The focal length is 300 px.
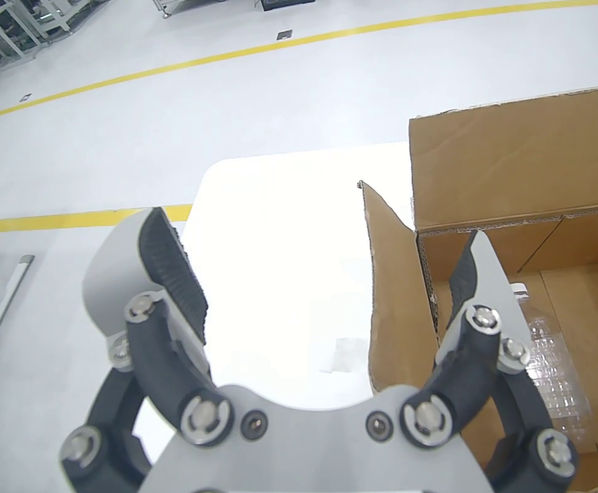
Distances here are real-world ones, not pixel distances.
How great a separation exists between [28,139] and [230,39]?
6.013ft

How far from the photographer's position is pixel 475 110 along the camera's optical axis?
236 millimetres

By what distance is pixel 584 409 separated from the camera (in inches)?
12.42

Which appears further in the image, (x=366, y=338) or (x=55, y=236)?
(x=55, y=236)

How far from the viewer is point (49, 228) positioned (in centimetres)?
171.7

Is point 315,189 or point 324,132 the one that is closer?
point 315,189

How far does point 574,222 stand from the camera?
11.04 inches

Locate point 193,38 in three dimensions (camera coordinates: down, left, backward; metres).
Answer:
(-1.829, 0.941, -2.446)

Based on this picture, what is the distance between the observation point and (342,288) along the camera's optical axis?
474 millimetres

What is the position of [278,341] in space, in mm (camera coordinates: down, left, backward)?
(144, 31, -465)

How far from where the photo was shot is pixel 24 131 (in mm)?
2417

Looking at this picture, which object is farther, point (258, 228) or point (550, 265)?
point (258, 228)

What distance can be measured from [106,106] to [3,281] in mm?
1426

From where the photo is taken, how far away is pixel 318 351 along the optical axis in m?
0.443

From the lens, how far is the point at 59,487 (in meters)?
1.061

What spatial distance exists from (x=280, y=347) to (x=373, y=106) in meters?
1.468

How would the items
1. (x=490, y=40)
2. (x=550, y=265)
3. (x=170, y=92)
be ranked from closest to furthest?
(x=550, y=265) → (x=490, y=40) → (x=170, y=92)

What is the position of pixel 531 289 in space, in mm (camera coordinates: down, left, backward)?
(62, -325, -389)

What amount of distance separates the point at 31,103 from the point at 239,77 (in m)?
2.238

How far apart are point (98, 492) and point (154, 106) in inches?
96.89

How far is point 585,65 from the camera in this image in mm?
1302

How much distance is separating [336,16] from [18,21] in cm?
407.0

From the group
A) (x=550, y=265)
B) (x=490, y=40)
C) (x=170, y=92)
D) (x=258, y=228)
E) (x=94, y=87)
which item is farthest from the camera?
(x=94, y=87)
